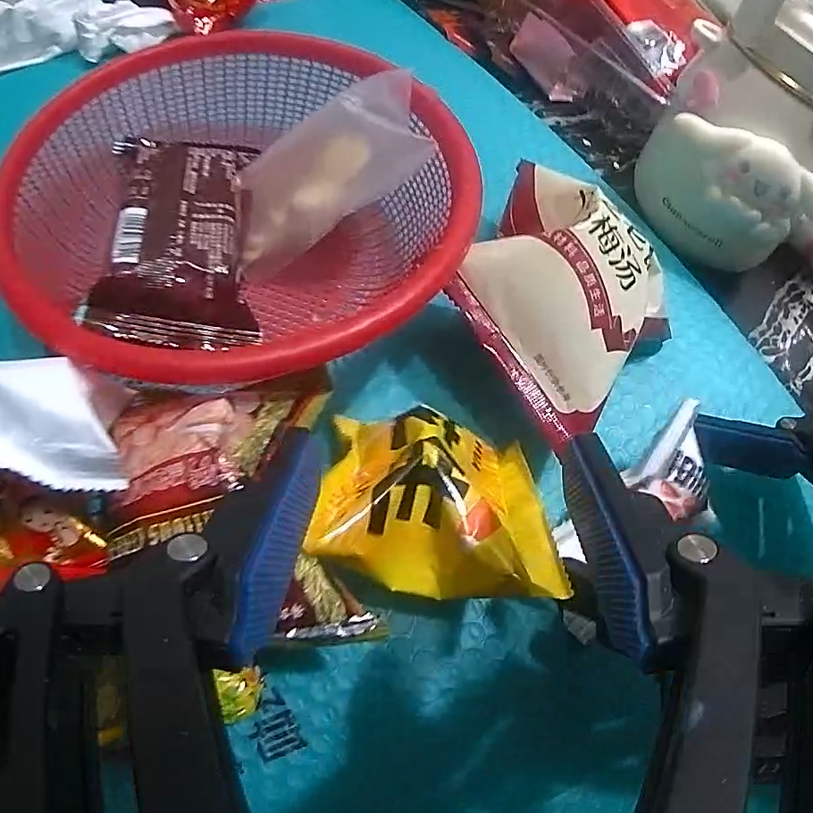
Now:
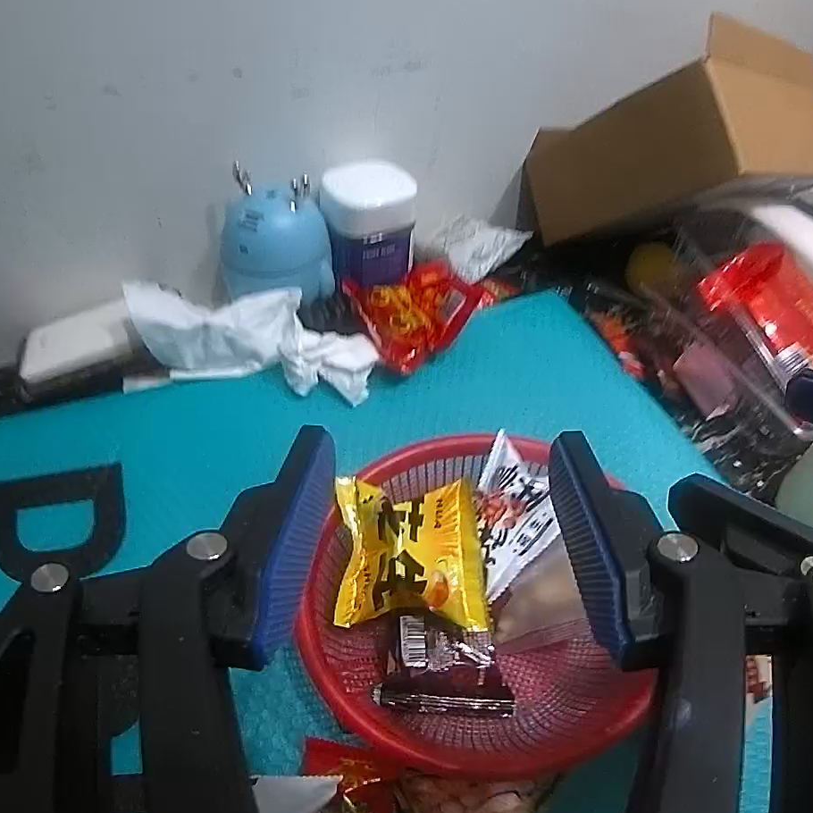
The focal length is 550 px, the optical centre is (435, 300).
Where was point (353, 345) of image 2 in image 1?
[148, 11]
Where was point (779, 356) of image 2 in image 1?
[632, 26]
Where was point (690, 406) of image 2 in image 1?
[529, 84]
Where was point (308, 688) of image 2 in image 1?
[27, 334]
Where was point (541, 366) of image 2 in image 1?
[353, 33]
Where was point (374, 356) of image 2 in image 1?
[168, 19]
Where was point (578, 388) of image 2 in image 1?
[391, 49]
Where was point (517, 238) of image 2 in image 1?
out of view
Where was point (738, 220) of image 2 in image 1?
out of view
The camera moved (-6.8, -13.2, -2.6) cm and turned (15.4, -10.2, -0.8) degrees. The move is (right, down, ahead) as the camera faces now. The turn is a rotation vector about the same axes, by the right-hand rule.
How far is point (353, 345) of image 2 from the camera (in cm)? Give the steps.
Same point in image 1: (148, 11)
Lens distortion: too large to triangulate
Estimated depth: about 37.2 cm
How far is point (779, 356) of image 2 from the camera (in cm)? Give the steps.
Same point in image 1: (632, 26)
Lens distortion: too large to triangulate
Estimated depth: about 34.7 cm
